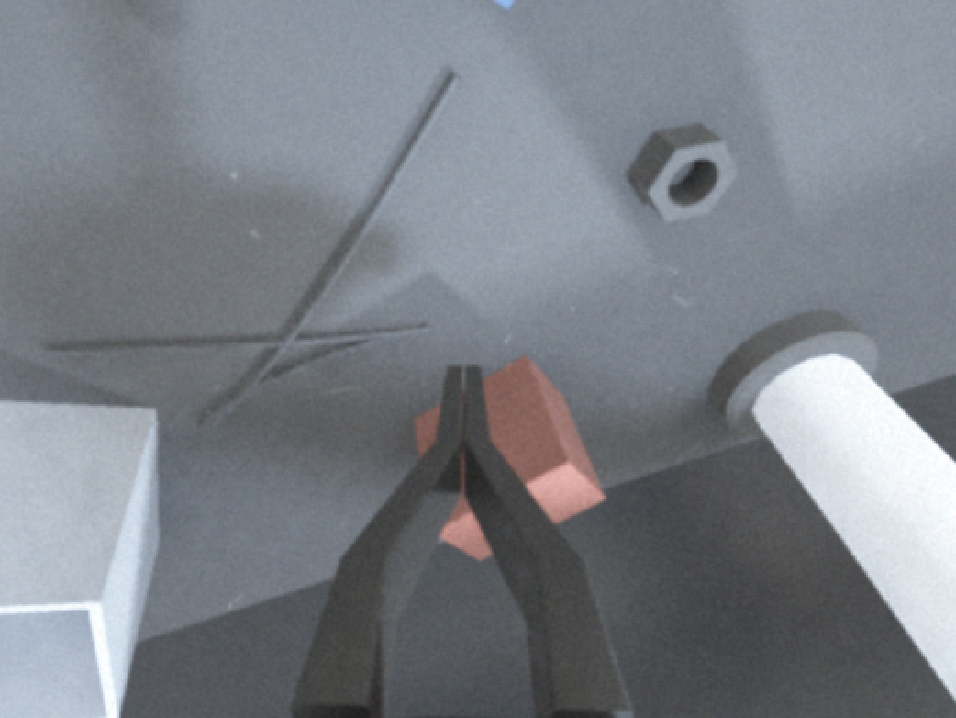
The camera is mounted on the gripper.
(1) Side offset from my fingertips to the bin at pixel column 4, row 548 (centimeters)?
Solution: Left by 16.6 centimeters.
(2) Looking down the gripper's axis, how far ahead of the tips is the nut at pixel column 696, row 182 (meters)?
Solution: Around 0.099 meters.
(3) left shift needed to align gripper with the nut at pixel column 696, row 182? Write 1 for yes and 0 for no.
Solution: 0
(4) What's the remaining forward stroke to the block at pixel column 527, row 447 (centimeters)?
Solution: Around 5.5 centimeters.
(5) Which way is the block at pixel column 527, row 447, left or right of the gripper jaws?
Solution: Right.
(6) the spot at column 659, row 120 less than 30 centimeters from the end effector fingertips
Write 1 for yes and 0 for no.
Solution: 1
